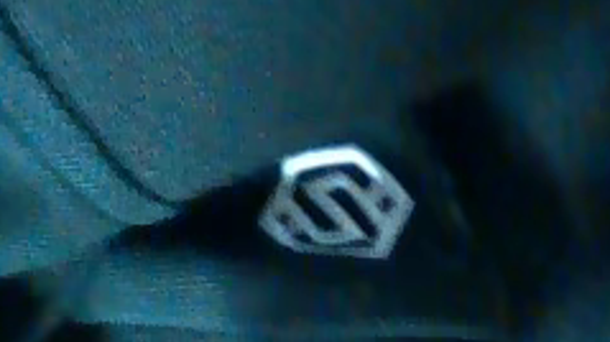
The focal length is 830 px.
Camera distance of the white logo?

10.2 cm.

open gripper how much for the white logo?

1.6 cm.

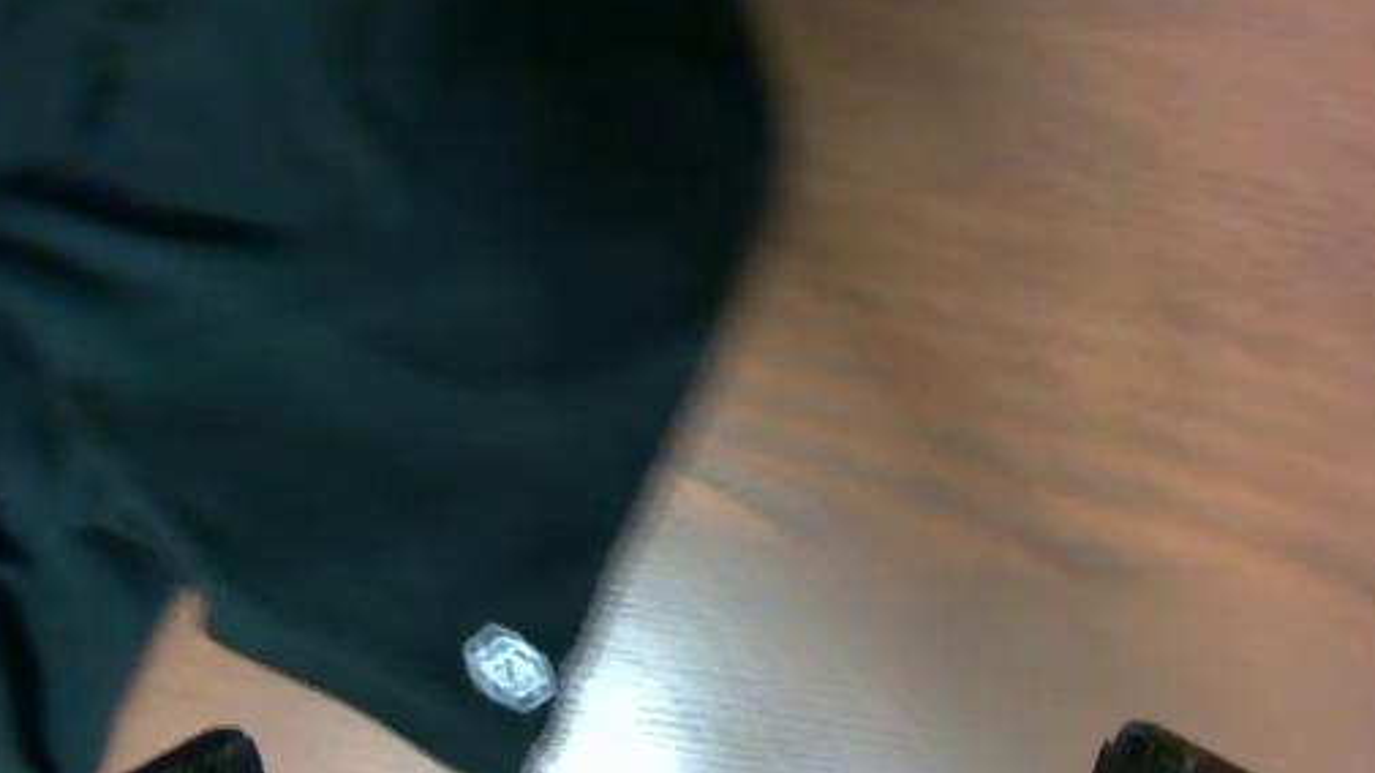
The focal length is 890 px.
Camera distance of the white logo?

24.1 cm.

